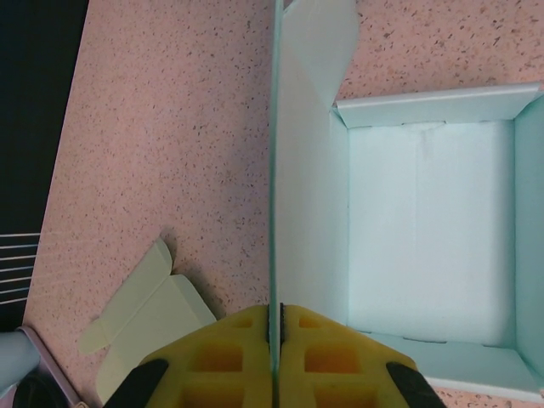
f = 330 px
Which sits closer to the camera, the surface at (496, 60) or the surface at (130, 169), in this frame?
The surface at (496, 60).
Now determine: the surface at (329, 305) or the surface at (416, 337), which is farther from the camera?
The surface at (416, 337).
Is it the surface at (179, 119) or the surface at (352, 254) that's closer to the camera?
The surface at (352, 254).
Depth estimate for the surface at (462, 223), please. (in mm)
202 millimeters.
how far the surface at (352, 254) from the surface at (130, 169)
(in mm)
280 millimeters.
